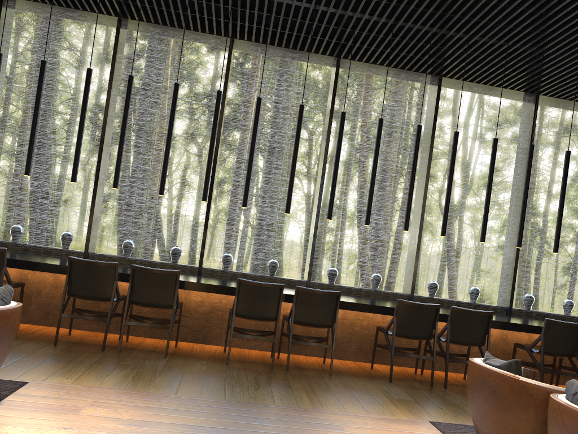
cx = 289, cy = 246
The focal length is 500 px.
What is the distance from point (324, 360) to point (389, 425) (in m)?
1.85

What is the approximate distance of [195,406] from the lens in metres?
3.42

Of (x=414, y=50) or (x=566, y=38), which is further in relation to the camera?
(x=414, y=50)

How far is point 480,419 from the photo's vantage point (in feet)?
10.1

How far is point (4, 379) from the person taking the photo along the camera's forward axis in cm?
343

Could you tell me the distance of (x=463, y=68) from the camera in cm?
683

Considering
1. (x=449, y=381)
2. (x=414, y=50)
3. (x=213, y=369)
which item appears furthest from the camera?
(x=414, y=50)

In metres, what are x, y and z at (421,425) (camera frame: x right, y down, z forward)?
(0.98, 1.32, 3.69)

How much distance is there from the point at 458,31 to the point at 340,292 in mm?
3422

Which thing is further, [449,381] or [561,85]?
[561,85]

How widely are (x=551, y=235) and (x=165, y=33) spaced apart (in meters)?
6.27

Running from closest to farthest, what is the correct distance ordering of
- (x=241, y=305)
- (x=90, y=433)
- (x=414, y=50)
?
(x=90, y=433) → (x=241, y=305) → (x=414, y=50)

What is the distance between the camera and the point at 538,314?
7384 millimetres

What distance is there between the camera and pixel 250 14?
21.5 ft

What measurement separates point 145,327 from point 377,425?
117 inches

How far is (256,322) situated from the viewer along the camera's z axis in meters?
5.64

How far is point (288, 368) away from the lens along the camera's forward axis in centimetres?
482

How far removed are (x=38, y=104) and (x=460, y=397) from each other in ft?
17.4

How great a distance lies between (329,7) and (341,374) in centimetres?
405

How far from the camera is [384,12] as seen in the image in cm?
566

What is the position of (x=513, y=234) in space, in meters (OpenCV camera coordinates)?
(3.33, -0.18, 7.42)

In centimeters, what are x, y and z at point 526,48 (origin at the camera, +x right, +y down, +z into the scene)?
(288, -240, 606)

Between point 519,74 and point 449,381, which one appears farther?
point 519,74
